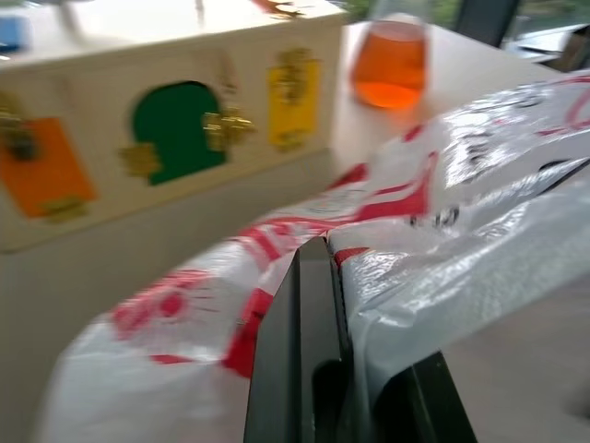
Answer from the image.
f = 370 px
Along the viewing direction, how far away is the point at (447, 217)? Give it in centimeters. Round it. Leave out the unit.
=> 10
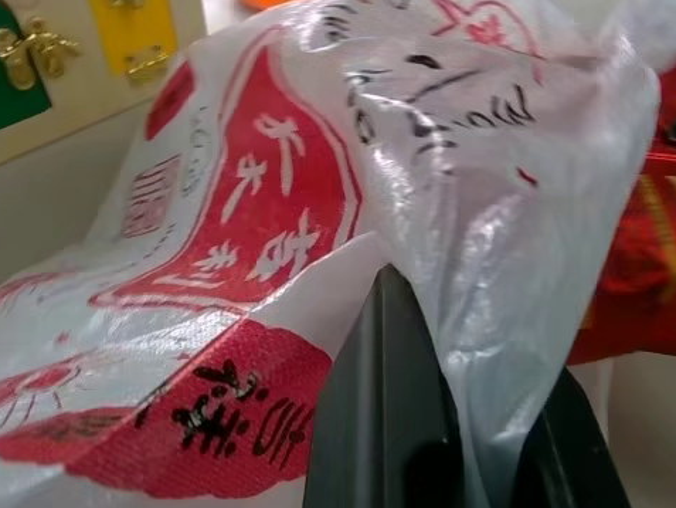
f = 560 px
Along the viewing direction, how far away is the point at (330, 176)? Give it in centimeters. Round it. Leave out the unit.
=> 14
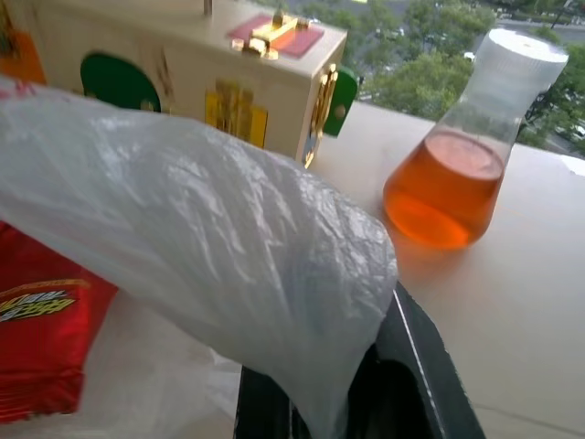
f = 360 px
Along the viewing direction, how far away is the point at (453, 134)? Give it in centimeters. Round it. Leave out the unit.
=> 25
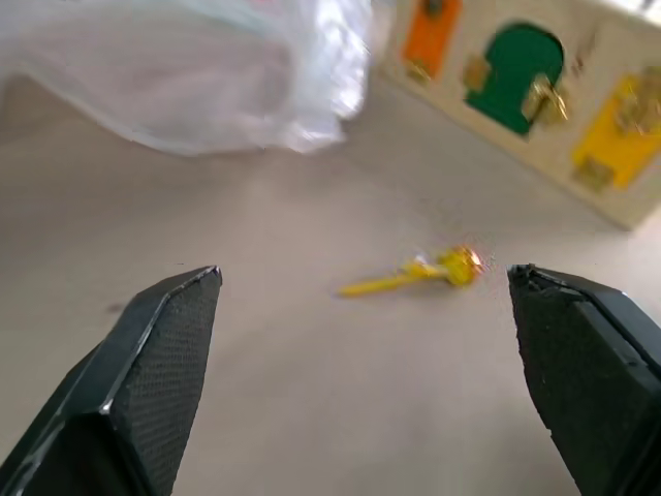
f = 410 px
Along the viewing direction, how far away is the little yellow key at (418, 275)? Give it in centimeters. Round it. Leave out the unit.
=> 20
